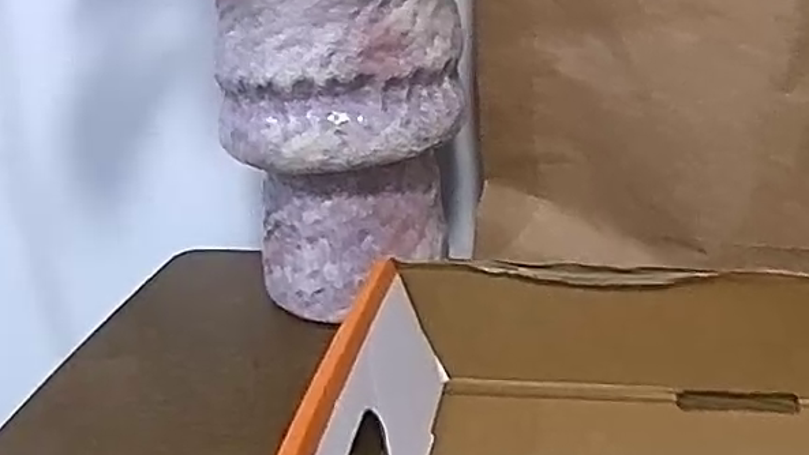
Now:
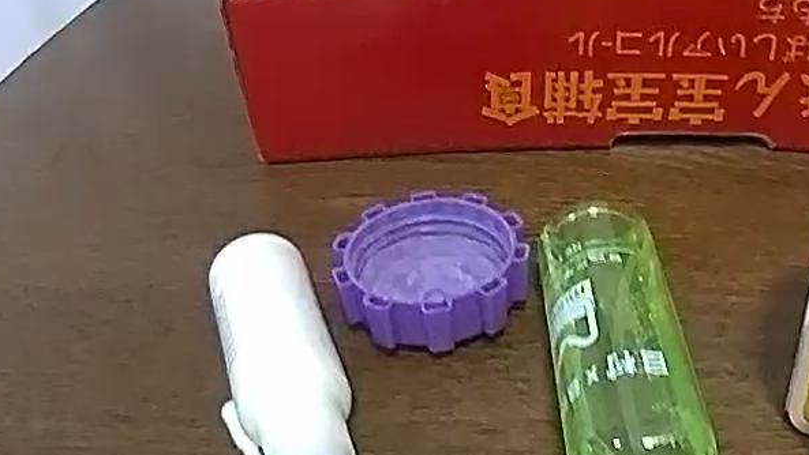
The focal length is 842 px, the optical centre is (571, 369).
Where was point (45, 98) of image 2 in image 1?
out of view
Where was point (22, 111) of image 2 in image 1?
out of view
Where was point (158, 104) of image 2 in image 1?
out of view
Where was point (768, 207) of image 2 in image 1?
out of view
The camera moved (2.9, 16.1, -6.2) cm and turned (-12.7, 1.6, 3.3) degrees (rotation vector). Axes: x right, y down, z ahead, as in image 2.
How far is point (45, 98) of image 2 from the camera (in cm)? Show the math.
Match in image 1: out of view, so can't triangulate
Depth by eye ≈ 35.9 cm
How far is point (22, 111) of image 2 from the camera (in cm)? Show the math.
Match in image 1: out of view, so can't triangulate
Depth by eye ≈ 35.1 cm
